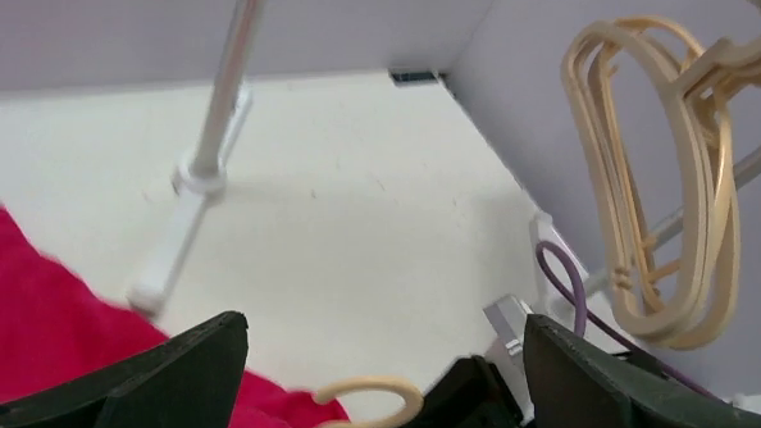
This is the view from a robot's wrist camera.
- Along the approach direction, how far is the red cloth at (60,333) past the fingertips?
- 0.161 metres
